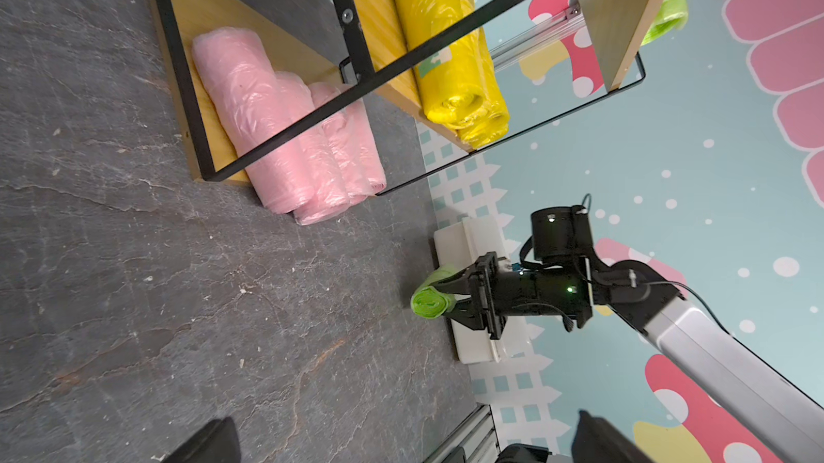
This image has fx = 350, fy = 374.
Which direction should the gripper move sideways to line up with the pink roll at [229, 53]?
left
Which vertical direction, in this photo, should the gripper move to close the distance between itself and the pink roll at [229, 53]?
up
